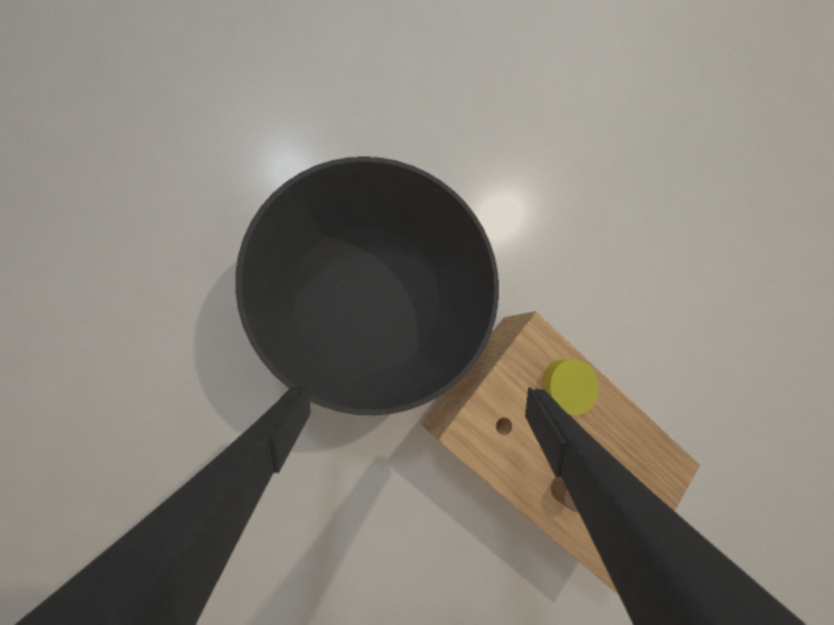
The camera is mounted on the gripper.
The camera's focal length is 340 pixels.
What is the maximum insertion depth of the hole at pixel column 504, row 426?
0.5 inches.

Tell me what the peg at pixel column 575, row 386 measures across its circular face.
1.1 inches.

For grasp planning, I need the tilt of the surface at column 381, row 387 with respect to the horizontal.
69°.

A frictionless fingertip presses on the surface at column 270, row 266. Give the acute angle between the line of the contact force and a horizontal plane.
17°.

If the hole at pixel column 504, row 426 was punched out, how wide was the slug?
0.3 inches.

